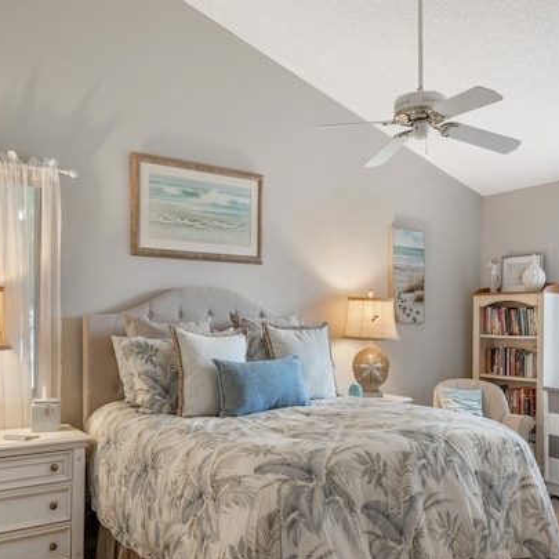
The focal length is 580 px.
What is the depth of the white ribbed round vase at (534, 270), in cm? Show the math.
Edges: (534, 254), (534, 291)
Physical size ≈ 30.3 cm
Size in the image = 291 - 254 = 37 px
Distance = focal length · physical size / size in the image = 580 · 30.3 / 37 = 475.0 cm
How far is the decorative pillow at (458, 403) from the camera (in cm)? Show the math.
Edges: (438, 400), (483, 402)
Physical size ≈ 33.9 cm
Size in the image = √((483 - 438)² + (402 - 400)²) = 45 px
Distance = focal length · physical size / size in the image = 580 · 33.9 / 45 = 436.9 cm
